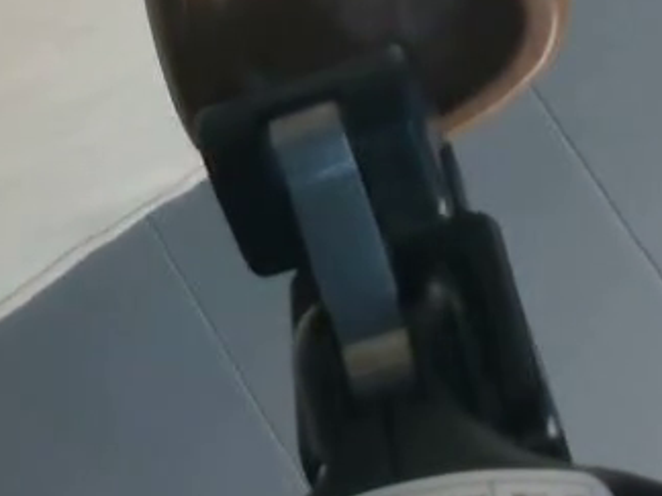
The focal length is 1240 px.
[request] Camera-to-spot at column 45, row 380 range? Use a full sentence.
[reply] The spot at column 45, row 380 appears at a camera distance of 136.9 cm.
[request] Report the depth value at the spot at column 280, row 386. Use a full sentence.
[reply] In this image, the depth of the spot at column 280, row 386 is roughly 126.5 cm.
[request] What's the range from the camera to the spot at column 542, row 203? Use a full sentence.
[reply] The spot at column 542, row 203 sits 116.7 cm from the camera.
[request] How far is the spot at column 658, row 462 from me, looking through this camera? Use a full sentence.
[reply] From the viewpoint of this photo, the spot at column 658, row 462 is 115.1 cm away.
